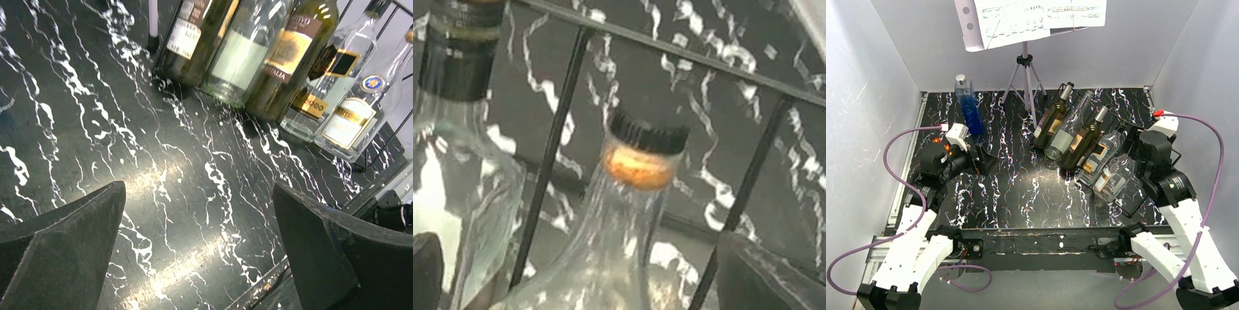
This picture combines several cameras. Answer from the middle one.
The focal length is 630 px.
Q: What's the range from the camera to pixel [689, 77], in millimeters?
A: 482 millimeters
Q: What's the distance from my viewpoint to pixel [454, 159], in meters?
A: 0.260 meters
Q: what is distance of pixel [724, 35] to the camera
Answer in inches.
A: 19.5 inches
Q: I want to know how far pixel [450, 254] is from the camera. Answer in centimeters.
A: 26.5 centimeters
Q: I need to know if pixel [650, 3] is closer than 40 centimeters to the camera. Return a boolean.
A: false
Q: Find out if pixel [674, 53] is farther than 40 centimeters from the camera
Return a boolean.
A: false
